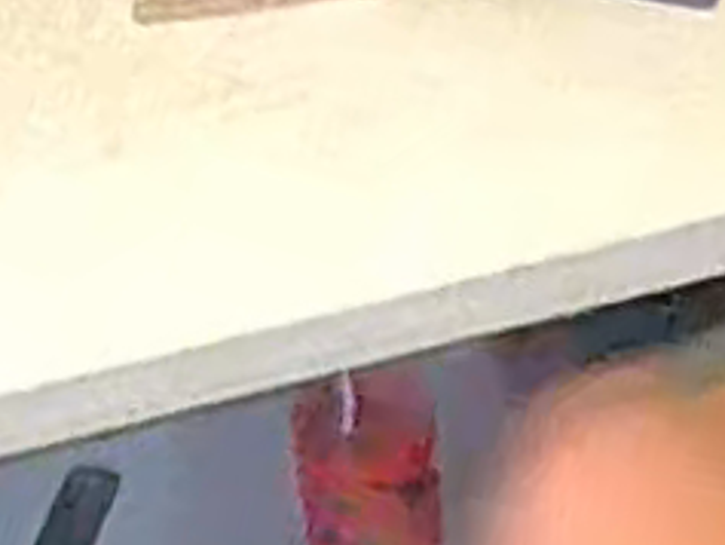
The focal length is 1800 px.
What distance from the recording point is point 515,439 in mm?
351

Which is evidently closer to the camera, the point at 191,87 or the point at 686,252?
the point at 686,252

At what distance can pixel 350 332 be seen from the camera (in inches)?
12.84

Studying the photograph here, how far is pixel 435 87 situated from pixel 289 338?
7.6 cm

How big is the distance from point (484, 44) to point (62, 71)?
92 millimetres

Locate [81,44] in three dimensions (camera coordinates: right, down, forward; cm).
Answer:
(-6.3, -5.1, 39.9)

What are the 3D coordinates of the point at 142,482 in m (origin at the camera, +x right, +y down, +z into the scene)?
(-0.105, 0.100, 0.857)

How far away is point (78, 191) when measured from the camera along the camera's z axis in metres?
0.357

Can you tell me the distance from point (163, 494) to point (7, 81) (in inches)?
19.07

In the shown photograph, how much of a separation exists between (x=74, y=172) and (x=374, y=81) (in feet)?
0.216

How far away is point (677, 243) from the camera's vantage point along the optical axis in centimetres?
33.6

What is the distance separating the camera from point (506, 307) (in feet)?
1.085

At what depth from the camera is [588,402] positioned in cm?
35.4

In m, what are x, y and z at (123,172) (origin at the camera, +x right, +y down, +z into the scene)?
(-0.048, -0.020, 0.361)

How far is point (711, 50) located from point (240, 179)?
0.104 metres

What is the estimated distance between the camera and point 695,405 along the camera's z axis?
1.180 feet

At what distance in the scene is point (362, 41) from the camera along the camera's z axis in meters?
0.388

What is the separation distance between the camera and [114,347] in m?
0.326

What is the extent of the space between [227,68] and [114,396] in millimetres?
93
